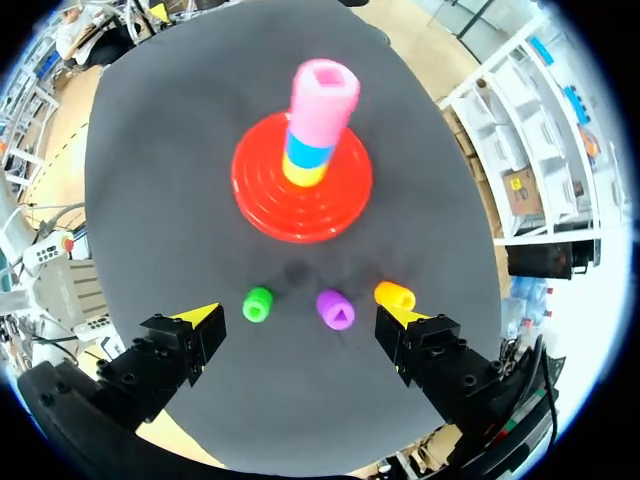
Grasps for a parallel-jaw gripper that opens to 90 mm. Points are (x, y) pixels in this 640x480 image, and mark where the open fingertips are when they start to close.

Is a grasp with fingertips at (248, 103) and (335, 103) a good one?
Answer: No

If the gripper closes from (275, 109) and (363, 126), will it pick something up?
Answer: Yes

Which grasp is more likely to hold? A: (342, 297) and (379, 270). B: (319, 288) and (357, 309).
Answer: B

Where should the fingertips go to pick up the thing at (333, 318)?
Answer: [[314, 321], [351, 292]]

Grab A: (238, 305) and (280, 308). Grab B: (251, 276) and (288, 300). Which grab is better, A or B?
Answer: A

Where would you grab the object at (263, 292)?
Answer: [[240, 290], [278, 311]]

